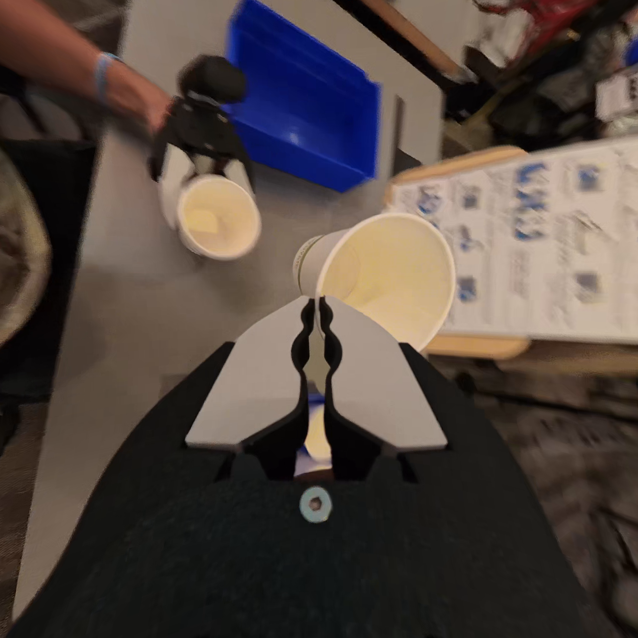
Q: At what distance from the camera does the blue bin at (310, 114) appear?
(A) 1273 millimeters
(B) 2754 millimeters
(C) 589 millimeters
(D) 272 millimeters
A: C
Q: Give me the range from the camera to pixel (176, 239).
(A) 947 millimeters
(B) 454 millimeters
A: B
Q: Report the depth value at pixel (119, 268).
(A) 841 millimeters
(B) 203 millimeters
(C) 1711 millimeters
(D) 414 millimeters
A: D
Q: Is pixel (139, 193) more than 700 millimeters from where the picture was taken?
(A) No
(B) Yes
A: A
